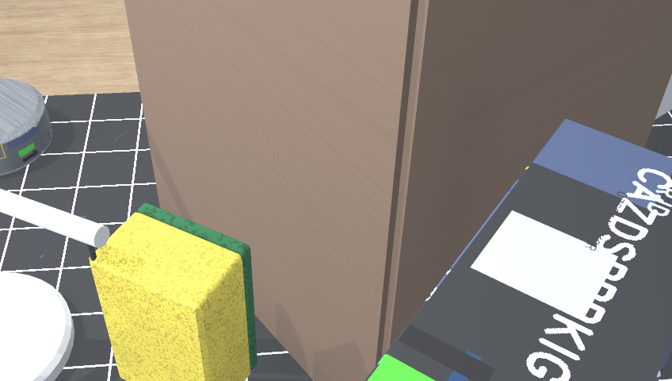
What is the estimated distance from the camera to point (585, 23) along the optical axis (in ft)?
1.059

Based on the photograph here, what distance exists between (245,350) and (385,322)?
0.072 m

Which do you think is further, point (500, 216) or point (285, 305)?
point (285, 305)

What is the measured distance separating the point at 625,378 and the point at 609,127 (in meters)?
0.220

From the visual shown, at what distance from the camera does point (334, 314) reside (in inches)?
15.74

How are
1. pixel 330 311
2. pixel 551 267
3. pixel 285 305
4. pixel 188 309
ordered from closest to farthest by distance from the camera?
pixel 551 267 < pixel 188 309 < pixel 330 311 < pixel 285 305

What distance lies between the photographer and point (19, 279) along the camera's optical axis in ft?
1.622

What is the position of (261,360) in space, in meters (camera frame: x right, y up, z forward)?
(-0.044, -0.100, 0.471)

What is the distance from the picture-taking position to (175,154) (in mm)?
491

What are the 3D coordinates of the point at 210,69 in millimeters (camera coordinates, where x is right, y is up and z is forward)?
(-62, 60, 398)

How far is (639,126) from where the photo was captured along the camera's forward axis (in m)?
0.419

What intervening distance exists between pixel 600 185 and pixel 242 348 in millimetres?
200

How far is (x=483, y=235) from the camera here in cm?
23.4

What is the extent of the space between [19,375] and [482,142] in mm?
290

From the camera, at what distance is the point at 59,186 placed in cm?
57.7

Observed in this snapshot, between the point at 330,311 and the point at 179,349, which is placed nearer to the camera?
the point at 179,349

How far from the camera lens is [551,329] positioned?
0.686ft

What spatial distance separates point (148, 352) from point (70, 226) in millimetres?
75

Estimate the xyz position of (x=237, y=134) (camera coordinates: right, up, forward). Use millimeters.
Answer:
(-50, 28, 404)

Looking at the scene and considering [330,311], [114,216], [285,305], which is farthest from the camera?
[114,216]

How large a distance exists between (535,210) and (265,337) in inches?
10.82

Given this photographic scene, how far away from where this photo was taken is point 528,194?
248 millimetres

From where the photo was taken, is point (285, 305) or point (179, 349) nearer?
point (179, 349)
